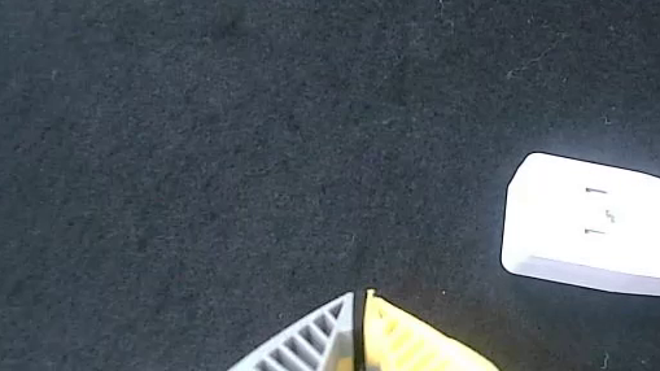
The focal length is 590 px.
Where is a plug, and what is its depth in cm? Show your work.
Position in the image: (586, 225)
Edges: (603, 289), (626, 169)
Size in pixels = √((626 − 603)² + (289 − 169)²) = 122 px
True size ≈ 3.2 cm
Distance from the camera = focal length × true size ÷ size in pixels = 590 × 3.2 ÷ 122 = 15.5 cm
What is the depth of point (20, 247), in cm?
17.6
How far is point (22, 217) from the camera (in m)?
0.18
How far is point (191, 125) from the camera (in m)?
0.19
